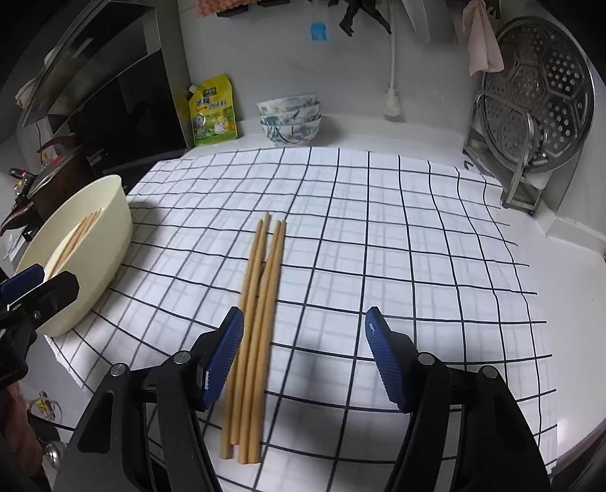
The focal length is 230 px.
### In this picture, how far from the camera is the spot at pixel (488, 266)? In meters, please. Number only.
0.197

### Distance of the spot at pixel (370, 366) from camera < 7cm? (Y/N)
N

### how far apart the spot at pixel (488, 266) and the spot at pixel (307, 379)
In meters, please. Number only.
0.219

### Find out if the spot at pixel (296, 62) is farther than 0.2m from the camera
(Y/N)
Y

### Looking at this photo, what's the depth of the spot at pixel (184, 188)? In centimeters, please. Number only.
34.6

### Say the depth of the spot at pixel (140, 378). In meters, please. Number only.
0.061

